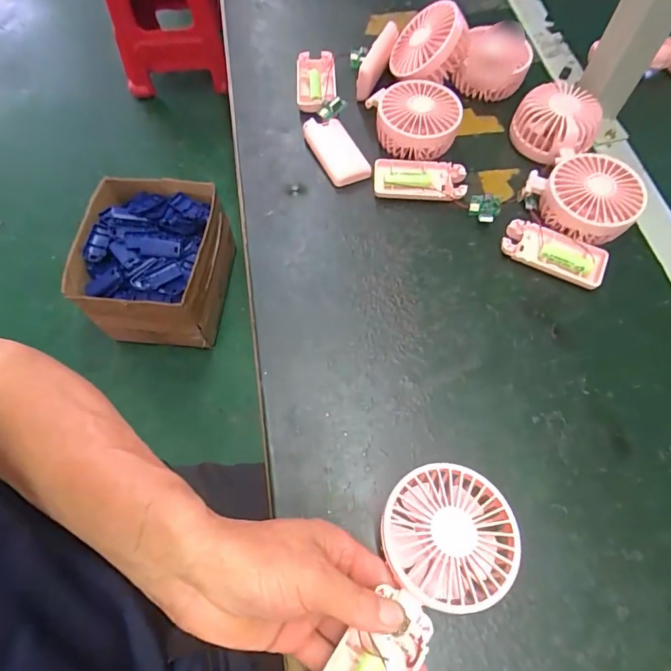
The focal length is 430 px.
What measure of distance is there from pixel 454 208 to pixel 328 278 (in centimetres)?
15.6

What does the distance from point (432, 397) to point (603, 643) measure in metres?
0.20

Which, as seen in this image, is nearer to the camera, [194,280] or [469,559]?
[469,559]

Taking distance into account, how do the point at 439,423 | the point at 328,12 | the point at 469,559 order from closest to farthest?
the point at 469,559 < the point at 439,423 < the point at 328,12

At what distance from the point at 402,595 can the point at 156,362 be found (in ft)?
3.45

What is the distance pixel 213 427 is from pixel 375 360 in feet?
2.71

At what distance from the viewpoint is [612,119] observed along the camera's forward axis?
1.661 ft

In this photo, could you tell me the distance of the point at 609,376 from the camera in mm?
377

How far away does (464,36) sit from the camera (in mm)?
478

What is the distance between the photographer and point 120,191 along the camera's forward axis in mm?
1054

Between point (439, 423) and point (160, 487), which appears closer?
point (160, 487)

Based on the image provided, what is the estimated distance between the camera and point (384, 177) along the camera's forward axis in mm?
454

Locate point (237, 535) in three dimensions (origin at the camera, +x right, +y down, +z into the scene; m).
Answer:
(-0.056, 0.115, 0.250)

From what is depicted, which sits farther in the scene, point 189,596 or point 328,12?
point 328,12

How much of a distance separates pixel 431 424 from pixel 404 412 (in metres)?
0.02

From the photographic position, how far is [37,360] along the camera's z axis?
32.4 cm

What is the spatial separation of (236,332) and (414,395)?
0.85m

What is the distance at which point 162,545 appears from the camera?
0.814 feet

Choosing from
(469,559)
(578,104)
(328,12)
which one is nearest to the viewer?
(469,559)

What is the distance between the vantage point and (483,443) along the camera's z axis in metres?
0.35

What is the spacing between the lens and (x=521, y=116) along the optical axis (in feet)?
1.58

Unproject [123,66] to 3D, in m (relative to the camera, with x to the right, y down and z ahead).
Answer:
(-0.716, -0.910, 1.468)

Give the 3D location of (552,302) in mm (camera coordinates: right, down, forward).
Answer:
(202, -31, 404)
